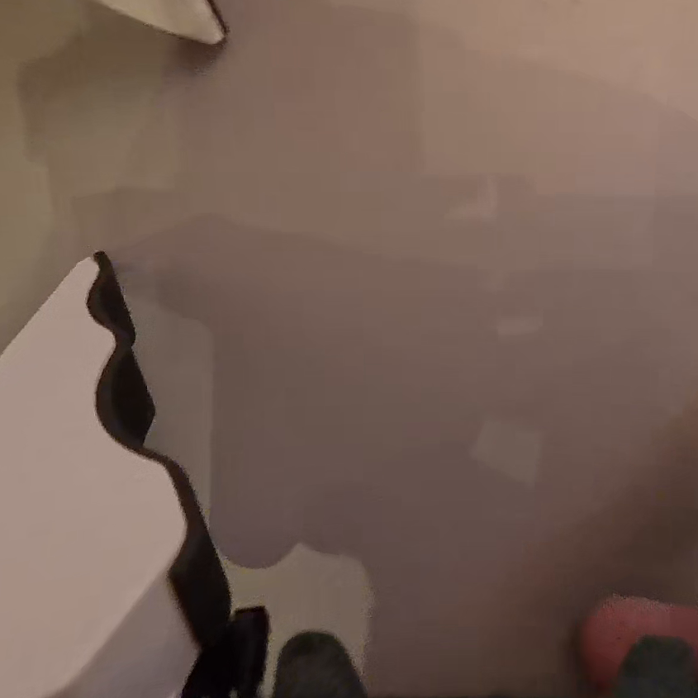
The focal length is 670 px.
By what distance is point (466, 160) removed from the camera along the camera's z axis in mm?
137

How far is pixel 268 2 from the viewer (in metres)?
0.145

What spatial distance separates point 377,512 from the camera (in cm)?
14.2

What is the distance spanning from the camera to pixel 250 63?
0.480 ft

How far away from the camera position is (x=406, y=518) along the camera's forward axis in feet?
0.463

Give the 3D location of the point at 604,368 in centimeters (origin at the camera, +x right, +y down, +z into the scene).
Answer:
(5.4, 0.4, 13.2)

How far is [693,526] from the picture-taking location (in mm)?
129

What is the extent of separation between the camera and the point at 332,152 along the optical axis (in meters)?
0.143

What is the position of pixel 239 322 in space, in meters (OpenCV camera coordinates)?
(-0.021, -0.006, 0.148)

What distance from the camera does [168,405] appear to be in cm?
15.1

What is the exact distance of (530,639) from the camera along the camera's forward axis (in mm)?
136

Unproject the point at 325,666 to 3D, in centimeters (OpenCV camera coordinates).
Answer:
(-0.1, 2.8, 6.3)
